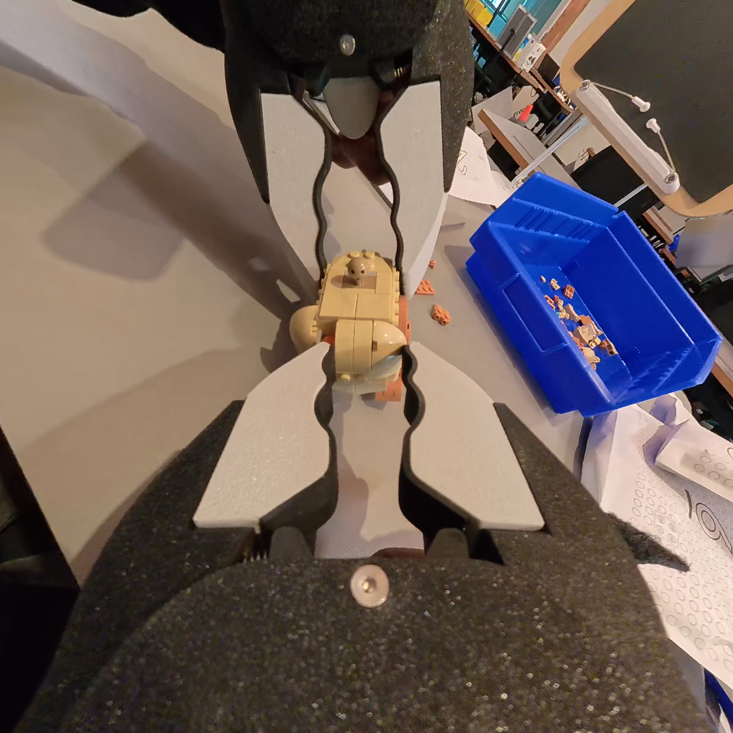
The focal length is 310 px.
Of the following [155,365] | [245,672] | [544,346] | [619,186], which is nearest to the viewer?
[245,672]

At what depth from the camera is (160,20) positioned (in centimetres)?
27.7

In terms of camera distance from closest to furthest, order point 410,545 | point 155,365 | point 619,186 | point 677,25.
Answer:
point 155,365 < point 410,545 < point 677,25 < point 619,186

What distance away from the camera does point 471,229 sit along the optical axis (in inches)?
16.30

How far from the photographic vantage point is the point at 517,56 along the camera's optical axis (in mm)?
3357

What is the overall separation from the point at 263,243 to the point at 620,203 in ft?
1.921

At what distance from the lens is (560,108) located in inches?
164.69

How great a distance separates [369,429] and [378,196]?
0.256 metres

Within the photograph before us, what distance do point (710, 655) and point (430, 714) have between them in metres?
0.287

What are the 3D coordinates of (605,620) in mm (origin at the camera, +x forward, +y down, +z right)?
(49, 40, 38)

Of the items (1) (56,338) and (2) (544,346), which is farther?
(2) (544,346)

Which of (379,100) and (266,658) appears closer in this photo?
(266,658)

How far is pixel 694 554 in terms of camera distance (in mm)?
224

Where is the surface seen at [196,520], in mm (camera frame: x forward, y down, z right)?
(62, 31, -34)

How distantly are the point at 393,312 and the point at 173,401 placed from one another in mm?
107

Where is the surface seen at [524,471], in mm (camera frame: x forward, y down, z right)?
(73, 25, 37)

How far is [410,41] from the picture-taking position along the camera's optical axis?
12.1 centimetres

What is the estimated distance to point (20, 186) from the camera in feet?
0.501

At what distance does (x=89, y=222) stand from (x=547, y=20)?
6865 millimetres

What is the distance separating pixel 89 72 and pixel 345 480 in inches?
12.01

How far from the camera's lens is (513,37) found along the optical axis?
3.040m

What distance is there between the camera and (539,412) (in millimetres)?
290
